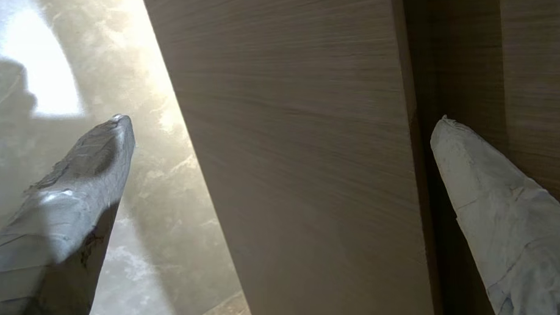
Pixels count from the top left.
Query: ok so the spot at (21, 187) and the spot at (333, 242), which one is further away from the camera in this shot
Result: the spot at (21, 187)
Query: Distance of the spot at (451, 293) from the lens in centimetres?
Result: 14.3 cm
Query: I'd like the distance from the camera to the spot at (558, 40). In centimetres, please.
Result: 9.2 cm
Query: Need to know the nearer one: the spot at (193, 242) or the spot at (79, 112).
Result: the spot at (79, 112)
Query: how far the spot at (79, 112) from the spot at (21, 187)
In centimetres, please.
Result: 12.0 cm
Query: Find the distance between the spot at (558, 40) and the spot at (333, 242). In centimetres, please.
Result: 12.0 cm
